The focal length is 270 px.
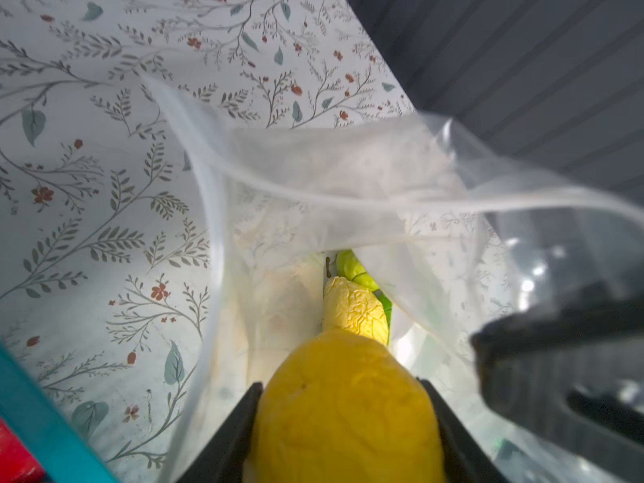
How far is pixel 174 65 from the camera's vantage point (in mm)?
314

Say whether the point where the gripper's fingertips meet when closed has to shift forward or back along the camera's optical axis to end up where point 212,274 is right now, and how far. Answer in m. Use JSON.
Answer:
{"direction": "forward", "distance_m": 0.169}

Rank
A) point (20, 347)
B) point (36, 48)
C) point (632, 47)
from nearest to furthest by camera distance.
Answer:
1. point (20, 347)
2. point (36, 48)
3. point (632, 47)

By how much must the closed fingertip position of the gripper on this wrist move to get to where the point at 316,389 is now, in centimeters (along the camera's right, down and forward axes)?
(-0.6, -1.5, -2.2)

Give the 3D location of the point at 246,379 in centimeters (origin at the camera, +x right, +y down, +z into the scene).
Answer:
(-6.9, 11.9, 25.5)

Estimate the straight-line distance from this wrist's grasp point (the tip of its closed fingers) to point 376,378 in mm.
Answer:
28

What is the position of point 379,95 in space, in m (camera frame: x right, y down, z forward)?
(0.099, -0.230, 0.451)

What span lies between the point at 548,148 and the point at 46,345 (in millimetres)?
642

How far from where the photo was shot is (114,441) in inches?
8.20

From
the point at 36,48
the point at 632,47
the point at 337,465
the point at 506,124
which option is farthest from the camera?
the point at 506,124

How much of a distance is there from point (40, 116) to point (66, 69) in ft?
0.170

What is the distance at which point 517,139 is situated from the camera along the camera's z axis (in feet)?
1.458

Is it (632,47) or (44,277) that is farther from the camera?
(632,47)

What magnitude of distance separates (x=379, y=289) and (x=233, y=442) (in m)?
0.236

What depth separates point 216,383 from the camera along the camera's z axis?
0.794ft

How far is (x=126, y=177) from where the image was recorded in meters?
0.263

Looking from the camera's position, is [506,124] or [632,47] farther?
[506,124]

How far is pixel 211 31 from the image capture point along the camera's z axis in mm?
346

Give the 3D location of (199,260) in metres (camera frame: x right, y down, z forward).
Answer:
(-0.116, 0.017, 0.267)

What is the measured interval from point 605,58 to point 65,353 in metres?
0.650

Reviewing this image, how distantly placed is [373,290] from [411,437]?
0.731ft

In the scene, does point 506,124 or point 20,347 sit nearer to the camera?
point 20,347

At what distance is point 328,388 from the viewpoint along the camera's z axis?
0.233 ft

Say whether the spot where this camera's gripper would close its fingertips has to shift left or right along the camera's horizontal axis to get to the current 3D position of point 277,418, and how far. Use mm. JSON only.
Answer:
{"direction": "left", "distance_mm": 17}

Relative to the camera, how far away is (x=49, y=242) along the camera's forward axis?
0.227 meters

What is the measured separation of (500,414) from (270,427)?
2.23 inches

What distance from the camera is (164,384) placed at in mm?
230
